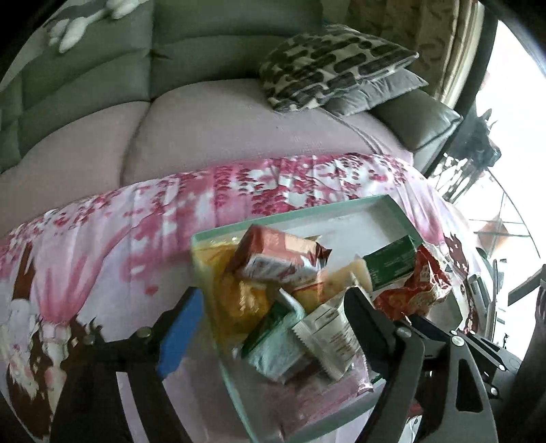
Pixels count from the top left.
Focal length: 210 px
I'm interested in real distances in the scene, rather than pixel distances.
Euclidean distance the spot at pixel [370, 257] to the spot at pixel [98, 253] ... 0.346 meters.
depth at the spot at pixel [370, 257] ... 0.223 meters.
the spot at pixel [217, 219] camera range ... 0.260 meters.
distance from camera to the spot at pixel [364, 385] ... 0.140 meters.
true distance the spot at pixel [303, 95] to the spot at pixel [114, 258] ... 0.509 meters.
